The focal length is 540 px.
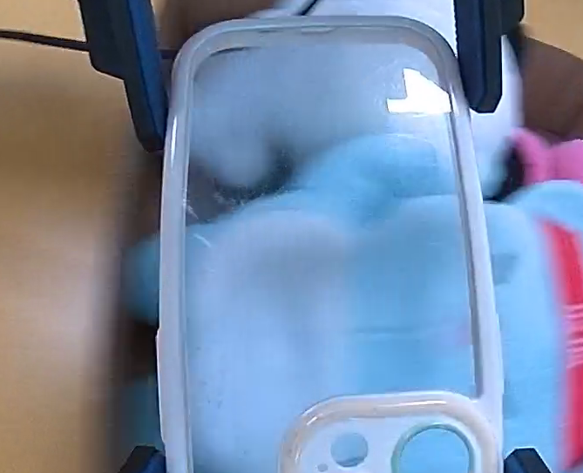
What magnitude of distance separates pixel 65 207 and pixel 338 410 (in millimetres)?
165

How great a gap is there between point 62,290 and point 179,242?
0.355 ft

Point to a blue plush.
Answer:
(530,314)

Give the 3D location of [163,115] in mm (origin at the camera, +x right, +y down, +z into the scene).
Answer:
(-30, -29, 123)

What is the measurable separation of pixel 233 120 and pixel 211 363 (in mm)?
57

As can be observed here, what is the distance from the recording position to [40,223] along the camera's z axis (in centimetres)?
21.0

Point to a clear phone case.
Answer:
[329, 270]

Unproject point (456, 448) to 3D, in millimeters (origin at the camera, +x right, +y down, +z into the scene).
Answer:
(32, 41, 96)

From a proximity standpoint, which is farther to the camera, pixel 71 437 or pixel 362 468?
pixel 71 437

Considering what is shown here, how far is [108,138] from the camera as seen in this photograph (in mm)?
239

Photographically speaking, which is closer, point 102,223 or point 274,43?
point 274,43

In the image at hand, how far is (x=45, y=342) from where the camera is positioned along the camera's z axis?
0.611 feet

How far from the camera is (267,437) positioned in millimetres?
105

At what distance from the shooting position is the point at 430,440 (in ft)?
0.318

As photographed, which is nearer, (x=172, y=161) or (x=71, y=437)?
(x=172, y=161)

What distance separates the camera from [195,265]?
116 millimetres

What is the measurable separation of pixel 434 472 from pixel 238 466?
4.0cm

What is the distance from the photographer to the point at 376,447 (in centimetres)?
9.7

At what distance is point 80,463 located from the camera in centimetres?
16.8
